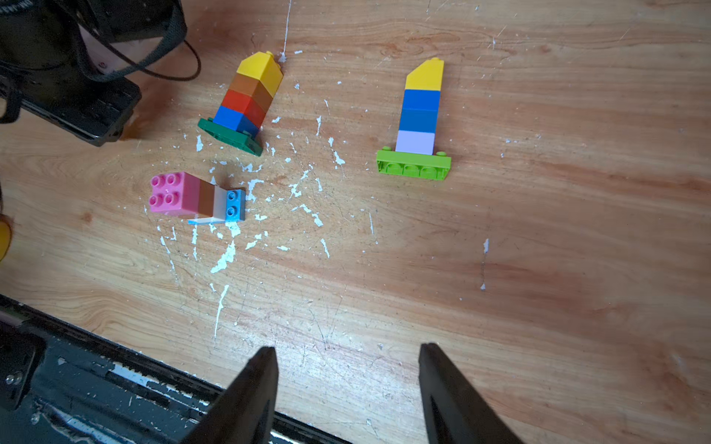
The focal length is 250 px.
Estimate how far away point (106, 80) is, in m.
0.23
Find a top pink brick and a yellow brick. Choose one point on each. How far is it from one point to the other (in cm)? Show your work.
Top pink brick: pixel (174, 199), depth ~ 21.1 cm
Yellow brick: pixel (426, 77), depth ~ 23.1 cm
Offset in the image plane ~ 24.4 cm
Depth offset = 23.1 - 21.1 = 2.0 cm
Straight-line distance = sqrt(offset in the image plane**2 + depth offset**2) = sqrt(24.4**2 + 2.0**2) = 24.5 cm
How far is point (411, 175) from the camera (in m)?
0.25
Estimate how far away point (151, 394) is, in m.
0.26
